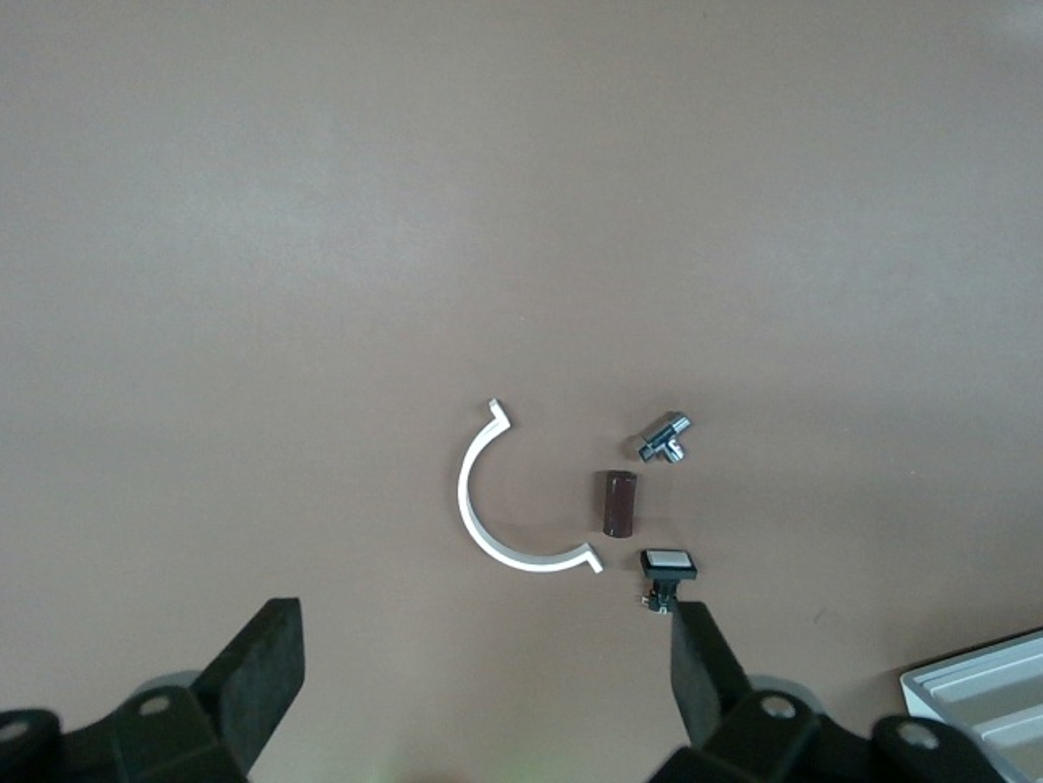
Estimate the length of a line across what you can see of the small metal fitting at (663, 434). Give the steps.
True span ≈ 4.4 cm
Edges: (660, 454), (668, 412)
Apparent span = √((668 − 660)² + (454 − 412)²) = 43 px
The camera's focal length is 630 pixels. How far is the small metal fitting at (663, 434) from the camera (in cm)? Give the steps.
Distance = focal length × true span ÷ apparent span = 630 × 4.4 ÷ 43 = 64.5 cm
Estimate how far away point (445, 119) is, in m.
0.578
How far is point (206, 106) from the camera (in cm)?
57.1
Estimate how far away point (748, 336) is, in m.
0.615
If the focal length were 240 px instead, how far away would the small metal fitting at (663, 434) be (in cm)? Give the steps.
Distance = focal length × true span ÷ apparent span = 240 × 4.4 ÷ 43 = 24.6 cm
